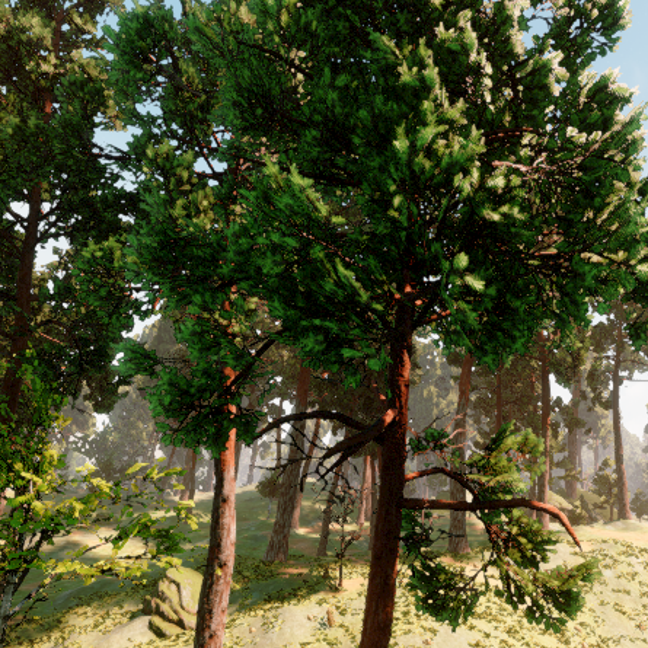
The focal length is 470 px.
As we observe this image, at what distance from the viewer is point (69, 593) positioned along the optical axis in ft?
108

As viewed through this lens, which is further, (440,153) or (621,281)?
(440,153)

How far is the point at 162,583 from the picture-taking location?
24275 millimetres

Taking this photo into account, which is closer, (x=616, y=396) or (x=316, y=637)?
(x=316, y=637)

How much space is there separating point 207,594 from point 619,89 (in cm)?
1705

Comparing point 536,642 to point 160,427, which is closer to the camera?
point 160,427

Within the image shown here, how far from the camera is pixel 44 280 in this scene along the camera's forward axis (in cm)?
3785

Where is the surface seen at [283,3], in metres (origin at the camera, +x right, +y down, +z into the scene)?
(-0.45, -3.93, 6.26)

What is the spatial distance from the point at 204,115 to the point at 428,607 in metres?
16.8

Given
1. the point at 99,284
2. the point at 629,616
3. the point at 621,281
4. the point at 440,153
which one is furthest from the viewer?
the point at 629,616

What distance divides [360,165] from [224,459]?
13.0m

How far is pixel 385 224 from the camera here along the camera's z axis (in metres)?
5.46

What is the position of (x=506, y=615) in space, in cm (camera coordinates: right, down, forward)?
(896, 1435, 2082)

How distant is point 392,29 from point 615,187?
407 cm

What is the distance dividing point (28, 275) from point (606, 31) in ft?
84.1

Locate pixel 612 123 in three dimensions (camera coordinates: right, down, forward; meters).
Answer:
(3.39, -2.34, 5.32)

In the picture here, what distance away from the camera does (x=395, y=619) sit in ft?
63.0

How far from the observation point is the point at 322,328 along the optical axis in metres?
4.46

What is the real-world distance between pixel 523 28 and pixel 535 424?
41.5 meters

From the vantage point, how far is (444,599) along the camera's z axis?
26.1 ft

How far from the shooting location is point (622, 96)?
5454mm

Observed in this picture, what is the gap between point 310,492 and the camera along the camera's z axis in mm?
69699

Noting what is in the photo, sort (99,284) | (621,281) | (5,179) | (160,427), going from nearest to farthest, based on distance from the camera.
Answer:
(621,281)
(160,427)
(99,284)
(5,179)
